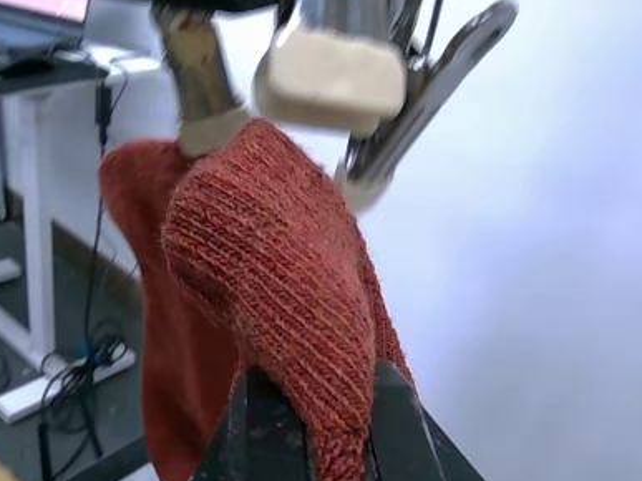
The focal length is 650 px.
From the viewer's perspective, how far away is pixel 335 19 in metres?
0.134

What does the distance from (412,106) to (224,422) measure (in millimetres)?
111

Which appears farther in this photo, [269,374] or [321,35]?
[321,35]

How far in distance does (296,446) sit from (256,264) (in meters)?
0.022

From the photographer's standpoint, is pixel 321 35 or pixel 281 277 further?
pixel 321 35

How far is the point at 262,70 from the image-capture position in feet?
0.443

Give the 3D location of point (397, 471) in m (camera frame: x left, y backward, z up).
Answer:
(-0.007, -0.063, -0.023)

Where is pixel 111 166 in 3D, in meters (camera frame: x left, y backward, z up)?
(0.052, -0.159, 0.018)

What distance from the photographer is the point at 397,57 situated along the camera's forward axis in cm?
14.1

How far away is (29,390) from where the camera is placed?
1.135 metres

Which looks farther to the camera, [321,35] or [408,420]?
[321,35]

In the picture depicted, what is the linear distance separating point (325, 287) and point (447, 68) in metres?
0.100

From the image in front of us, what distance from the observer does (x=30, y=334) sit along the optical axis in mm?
1212

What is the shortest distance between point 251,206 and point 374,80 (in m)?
0.066

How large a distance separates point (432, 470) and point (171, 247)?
4.1 cm

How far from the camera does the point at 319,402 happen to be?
0.221ft

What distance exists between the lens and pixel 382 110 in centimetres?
13.9

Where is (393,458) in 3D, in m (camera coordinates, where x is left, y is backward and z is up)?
(-0.007, -0.064, -0.022)

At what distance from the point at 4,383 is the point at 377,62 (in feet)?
4.090

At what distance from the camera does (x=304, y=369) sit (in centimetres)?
6.9

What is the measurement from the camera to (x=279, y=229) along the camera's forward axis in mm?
79
